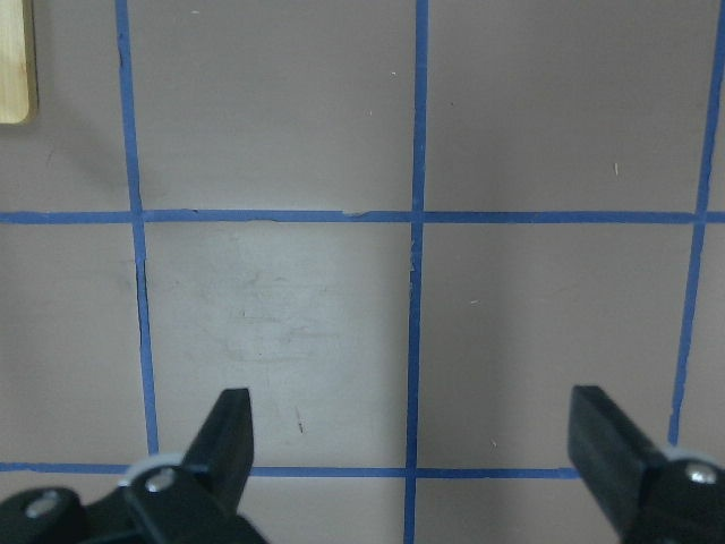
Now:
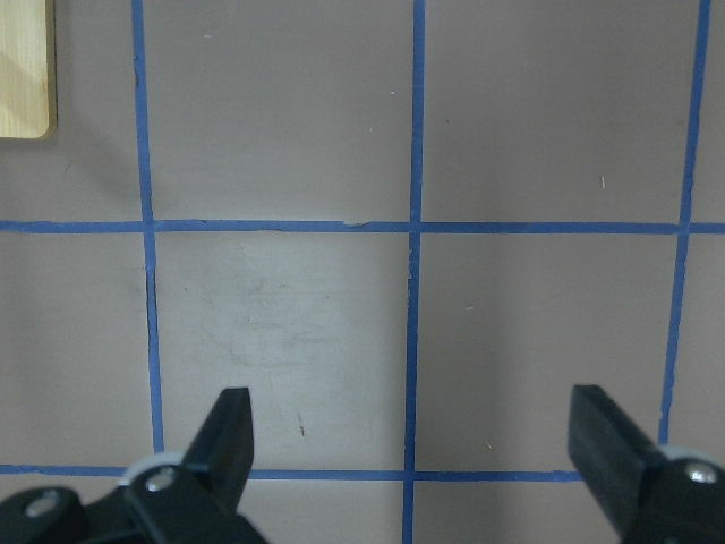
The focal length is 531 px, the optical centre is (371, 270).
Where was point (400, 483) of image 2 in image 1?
[402, 480]
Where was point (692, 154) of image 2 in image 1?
[711, 139]
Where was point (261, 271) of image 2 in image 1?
[256, 263]
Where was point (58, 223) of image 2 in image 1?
[42, 214]
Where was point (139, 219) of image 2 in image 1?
[128, 209]
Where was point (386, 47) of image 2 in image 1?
[387, 24]
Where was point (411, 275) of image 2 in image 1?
[413, 267]
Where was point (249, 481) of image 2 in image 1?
[249, 480]
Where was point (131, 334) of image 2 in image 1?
[122, 329]
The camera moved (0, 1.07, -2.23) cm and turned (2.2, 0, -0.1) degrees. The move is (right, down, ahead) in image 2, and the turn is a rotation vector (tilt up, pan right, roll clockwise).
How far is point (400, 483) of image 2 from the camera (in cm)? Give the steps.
Same point in image 1: (402, 480)
Lens distortion: small
Without the rotation = (402, 480) rotated by (-2.2, 0, 0.1) degrees = (402, 504)
Parallax in y = 504 − 483 = 21 px
Pixels from centre = 504 − 270 = 234 px
Depth = (focal length × move down − pixels from centre × move ahead) ÷ parallax = (531 × 1.07 − 234 × (-2.23)) ÷ 21 = (568.17 − (-521.82)) ÷ 21 = 1089.99 ÷ 21 = 51.9 cm
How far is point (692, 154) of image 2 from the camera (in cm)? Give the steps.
Same point in image 1: (711, 139)
Lens distortion: small
Without the rotation = (711, 139) rotated by (-2.2, 0, 0.1) degrees = (708, 161)
Parallax in x = 708 − 692 = 16 px
Pixels from centre = 708 − 371 = 337 px
Depth = (focal length × move right − pixels from centre × move ahead) ÷ parallax = (531 × 0 − 337 × (-2.23)) ÷ 16 = (0 − (-751.51)) ÷ 16 = 751.51 ÷ 16 = 47.0 cm
